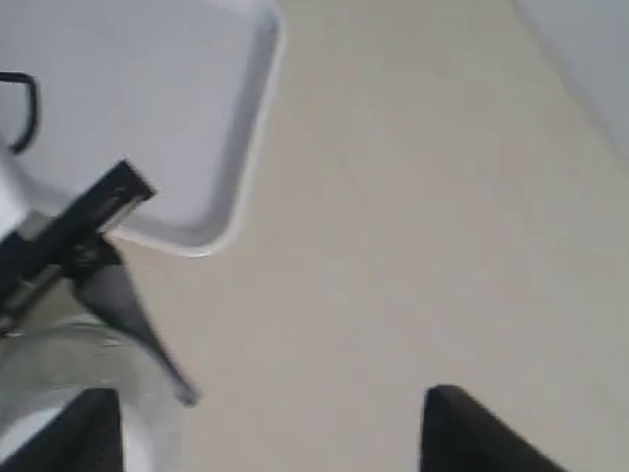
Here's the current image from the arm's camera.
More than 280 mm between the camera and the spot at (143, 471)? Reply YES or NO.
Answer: NO
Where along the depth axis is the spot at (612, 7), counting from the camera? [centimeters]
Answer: Around 48.6 cm.
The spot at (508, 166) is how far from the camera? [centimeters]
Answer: Roughly 52.3 cm.
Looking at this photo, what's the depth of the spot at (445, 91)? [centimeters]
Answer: I'd estimate 52.1 cm.
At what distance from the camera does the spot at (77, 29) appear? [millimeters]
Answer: About 432 mm.
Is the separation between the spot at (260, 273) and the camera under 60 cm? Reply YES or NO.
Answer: YES
